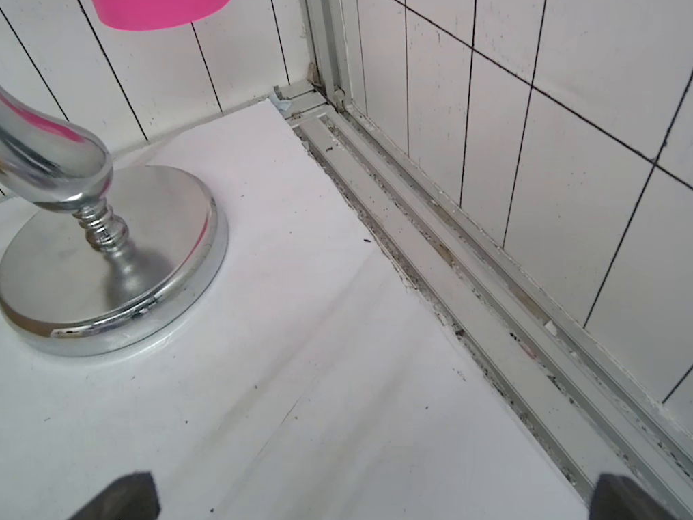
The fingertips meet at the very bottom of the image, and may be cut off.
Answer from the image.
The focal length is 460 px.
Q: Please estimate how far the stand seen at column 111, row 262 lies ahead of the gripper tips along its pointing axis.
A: Around 19.7 cm
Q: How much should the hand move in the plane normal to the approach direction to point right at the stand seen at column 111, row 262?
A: Left: 17.6 cm, down: 5.9 cm
